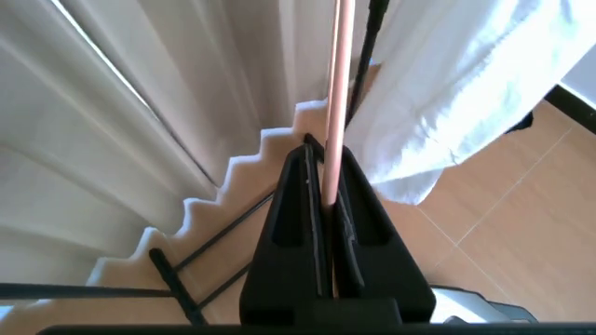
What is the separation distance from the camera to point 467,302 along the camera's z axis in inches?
32.39

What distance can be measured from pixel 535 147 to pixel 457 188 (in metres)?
0.430

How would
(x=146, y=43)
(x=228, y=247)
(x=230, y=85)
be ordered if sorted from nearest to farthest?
(x=146, y=43) → (x=230, y=85) → (x=228, y=247)

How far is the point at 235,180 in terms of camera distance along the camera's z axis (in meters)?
1.239

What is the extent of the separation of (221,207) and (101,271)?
0.491 meters

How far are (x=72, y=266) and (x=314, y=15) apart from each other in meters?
1.134

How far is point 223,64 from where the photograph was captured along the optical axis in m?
0.750

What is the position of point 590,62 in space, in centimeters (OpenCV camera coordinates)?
(114.0, -40.1, 114.5)

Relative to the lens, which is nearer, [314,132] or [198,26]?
[198,26]

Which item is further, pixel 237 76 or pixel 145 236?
pixel 145 236

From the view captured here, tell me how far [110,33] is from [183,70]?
0.191 metres

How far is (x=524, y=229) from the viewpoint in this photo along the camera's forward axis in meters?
1.204

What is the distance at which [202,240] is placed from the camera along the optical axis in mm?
1144

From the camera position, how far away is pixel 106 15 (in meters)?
0.482

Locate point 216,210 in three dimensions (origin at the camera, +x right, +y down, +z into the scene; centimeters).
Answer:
(-30.5, 17.1, 119.0)

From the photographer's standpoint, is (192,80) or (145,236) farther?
(145,236)

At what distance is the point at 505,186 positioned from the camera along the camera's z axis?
1277mm

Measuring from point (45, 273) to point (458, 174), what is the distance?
157.4cm

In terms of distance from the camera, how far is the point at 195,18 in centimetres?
59.9

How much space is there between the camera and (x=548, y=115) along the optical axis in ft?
4.593

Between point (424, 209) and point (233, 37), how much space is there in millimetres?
994

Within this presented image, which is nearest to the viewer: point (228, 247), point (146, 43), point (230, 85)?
point (146, 43)

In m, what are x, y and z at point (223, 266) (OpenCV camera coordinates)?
(-0.256, 0.364, 1.104)
